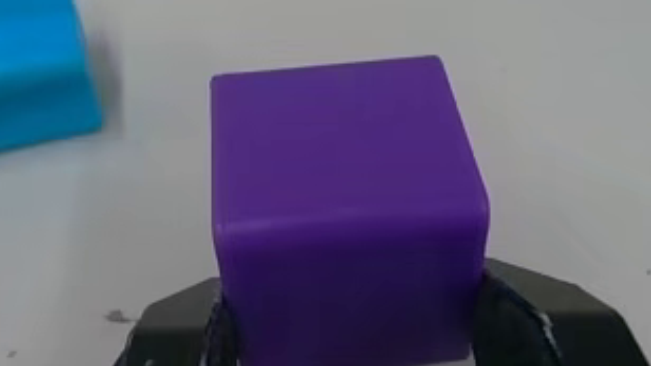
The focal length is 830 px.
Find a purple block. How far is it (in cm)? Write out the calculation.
Location: (345, 214)
Edge pixels: (215, 231), (488, 207)
Size in the image = sqrt((488 - 215)^2 + (231 - 207)^2) = 274 px
Physical size ≈ 2.9 cm
Depth = focal length * physical size / size in the image = 830 * 2.9 / 274 = 8.8 cm
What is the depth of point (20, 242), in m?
0.14
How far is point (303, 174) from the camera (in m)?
0.09
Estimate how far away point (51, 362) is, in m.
0.12
